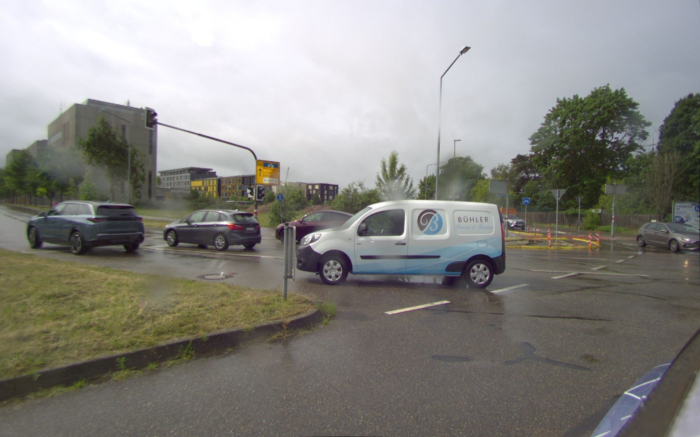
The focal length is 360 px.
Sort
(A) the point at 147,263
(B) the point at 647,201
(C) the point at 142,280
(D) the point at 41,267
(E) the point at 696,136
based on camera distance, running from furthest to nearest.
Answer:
1. (B) the point at 647,201
2. (E) the point at 696,136
3. (A) the point at 147,263
4. (D) the point at 41,267
5. (C) the point at 142,280

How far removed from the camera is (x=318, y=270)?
7743mm

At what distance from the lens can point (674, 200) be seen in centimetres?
3708

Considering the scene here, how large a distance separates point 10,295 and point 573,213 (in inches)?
2182

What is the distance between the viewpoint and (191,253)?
40.6 ft

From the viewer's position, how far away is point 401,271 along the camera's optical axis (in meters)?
7.63

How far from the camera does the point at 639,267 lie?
11.1m

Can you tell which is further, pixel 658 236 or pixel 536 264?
pixel 658 236

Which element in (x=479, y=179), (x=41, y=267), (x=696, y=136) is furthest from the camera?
(x=479, y=179)

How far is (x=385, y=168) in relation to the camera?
97.8 ft

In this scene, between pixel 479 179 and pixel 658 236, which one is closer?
pixel 658 236

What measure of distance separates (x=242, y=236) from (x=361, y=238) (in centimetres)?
729

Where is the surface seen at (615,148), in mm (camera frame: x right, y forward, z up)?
(39815, 53304, 9389)

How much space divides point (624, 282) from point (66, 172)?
240 ft

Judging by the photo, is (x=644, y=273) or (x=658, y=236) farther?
(x=658, y=236)

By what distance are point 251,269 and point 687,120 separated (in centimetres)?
4743

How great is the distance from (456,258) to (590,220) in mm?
45760

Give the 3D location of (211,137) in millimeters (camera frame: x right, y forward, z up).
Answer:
(-7579, 20492, 4222)

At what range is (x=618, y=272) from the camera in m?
9.96

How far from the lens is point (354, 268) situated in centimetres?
756

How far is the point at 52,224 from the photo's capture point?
40.0ft

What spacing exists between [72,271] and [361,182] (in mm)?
23888

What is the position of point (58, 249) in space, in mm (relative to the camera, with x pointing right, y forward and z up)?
(-10038, 12680, -1192)
